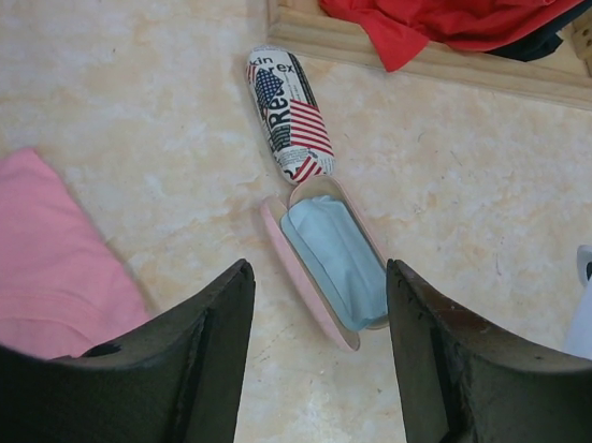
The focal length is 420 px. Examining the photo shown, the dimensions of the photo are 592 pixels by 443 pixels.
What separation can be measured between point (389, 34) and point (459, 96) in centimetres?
15.4

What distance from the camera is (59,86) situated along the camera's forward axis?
39.7cm

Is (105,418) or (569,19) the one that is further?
(569,19)

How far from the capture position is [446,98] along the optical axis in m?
0.550

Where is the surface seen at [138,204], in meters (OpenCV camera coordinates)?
(-0.142, -0.016, 0.386)

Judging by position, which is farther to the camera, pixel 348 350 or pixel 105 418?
pixel 348 350

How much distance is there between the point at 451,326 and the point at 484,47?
47.5 cm

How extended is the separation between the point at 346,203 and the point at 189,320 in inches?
12.38

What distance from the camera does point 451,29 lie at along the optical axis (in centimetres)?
49.2

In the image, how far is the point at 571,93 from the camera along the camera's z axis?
598mm

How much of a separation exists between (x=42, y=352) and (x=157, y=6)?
14.10 inches

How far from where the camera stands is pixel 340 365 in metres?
0.397

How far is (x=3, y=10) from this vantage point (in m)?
0.403

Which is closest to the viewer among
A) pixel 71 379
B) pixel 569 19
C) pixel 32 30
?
pixel 71 379

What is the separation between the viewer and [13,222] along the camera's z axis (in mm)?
332

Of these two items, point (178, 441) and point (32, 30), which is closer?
point (178, 441)

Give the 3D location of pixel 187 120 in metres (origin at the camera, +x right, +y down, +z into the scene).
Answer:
(-0.109, -0.101, 0.426)

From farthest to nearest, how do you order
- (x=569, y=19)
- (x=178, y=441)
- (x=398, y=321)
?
(x=569, y=19), (x=398, y=321), (x=178, y=441)

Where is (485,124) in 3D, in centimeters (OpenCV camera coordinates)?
(25.9, -13.2, 55.8)

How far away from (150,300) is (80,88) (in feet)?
0.697

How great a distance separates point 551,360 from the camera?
0.062 metres

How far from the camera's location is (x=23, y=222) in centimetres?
33.5

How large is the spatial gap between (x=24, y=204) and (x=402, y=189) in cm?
36.7
